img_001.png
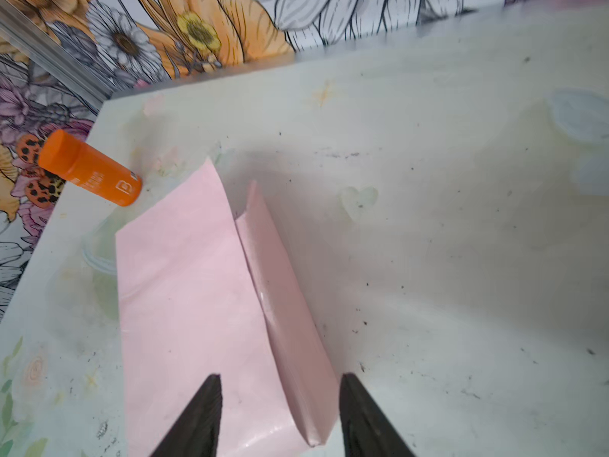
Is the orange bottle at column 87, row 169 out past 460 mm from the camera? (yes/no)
No.

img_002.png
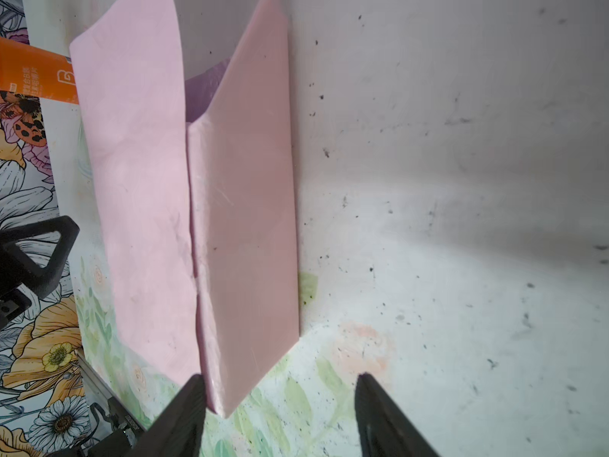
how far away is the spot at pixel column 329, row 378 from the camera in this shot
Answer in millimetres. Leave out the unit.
184

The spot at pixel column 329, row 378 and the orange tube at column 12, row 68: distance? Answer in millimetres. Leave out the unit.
455

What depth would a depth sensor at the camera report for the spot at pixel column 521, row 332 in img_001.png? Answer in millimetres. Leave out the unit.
175

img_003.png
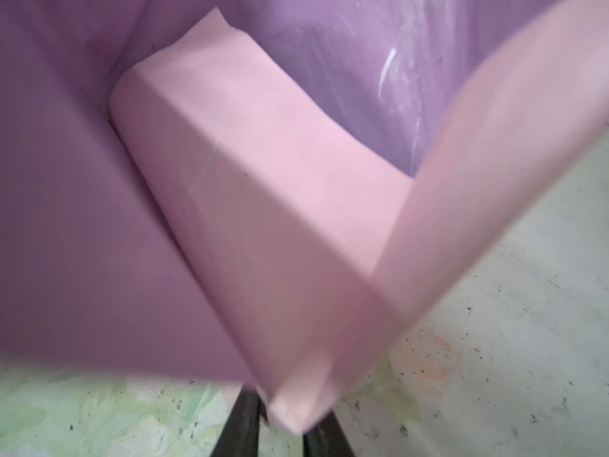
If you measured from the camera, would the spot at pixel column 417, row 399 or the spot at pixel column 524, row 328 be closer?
spot at pixel column 417, row 399

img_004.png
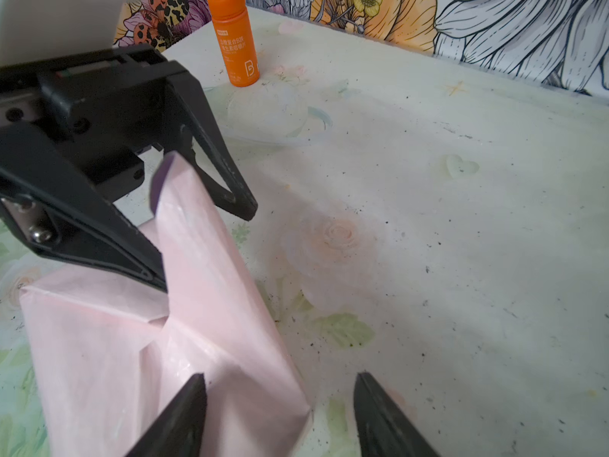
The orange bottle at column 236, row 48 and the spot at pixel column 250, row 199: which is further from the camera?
orange bottle at column 236, row 48

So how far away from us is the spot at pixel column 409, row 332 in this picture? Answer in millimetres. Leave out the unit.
223

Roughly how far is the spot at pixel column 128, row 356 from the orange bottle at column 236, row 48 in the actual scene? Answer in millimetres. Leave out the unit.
416

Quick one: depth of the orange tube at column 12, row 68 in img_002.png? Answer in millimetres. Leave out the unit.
271

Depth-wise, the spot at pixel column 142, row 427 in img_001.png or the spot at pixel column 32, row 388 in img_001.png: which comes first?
spot at pixel column 142, row 427 in img_001.png

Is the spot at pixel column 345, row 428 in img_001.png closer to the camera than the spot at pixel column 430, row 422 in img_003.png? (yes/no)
Yes.

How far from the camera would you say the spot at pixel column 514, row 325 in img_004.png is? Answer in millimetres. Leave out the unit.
222

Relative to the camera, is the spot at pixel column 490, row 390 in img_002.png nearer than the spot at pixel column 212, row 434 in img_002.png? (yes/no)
Yes.

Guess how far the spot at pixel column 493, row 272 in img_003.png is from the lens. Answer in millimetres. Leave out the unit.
237

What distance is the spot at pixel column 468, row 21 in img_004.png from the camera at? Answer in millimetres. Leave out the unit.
407

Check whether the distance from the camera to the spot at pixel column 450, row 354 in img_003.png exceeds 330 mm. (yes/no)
No.

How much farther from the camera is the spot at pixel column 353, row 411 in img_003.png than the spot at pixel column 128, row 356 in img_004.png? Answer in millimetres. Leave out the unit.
65

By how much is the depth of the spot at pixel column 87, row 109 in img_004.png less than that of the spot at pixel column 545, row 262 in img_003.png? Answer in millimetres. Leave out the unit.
143

